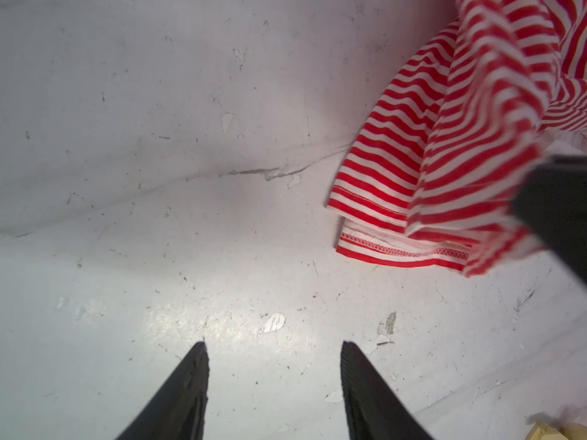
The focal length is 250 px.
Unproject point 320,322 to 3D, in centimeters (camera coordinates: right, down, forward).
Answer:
(2.0, 7.2, 18.7)

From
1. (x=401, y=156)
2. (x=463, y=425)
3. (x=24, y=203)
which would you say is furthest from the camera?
(x=463, y=425)

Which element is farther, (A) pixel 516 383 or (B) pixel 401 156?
(A) pixel 516 383

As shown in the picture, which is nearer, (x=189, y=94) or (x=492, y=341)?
(x=189, y=94)

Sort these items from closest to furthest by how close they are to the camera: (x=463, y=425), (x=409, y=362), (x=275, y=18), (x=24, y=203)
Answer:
(x=24, y=203), (x=275, y=18), (x=409, y=362), (x=463, y=425)

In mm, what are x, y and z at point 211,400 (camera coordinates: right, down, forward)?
(-55, 113, 163)

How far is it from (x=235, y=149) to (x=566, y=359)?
17.89 inches

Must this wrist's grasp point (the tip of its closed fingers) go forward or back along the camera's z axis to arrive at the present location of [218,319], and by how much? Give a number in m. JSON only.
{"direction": "forward", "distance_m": 0.063}

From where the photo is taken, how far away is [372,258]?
0.196 metres

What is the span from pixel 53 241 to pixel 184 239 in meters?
0.064

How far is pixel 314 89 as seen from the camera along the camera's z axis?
16.5 cm

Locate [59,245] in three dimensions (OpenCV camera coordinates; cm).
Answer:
(-12.3, 1.3, 12.3)

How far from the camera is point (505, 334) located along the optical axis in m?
0.272

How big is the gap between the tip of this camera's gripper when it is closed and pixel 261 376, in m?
0.097

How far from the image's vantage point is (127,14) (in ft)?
0.405

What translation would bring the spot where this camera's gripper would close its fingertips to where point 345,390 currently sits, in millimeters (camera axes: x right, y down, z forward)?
(26, 14, 4)

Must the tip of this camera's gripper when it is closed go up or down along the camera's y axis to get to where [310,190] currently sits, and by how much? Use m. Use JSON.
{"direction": "up", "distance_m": 0.069}

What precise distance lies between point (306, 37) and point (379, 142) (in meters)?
0.081

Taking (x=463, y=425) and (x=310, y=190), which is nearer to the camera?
(x=310, y=190)

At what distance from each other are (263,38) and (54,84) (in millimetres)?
114

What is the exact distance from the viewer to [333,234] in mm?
183

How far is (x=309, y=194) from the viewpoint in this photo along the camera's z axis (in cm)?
17.2

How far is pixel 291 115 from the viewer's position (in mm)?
161

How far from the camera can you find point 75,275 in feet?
0.417

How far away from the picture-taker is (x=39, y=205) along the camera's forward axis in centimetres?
11.8

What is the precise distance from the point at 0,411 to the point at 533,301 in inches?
17.51

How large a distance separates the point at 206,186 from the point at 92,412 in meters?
0.139
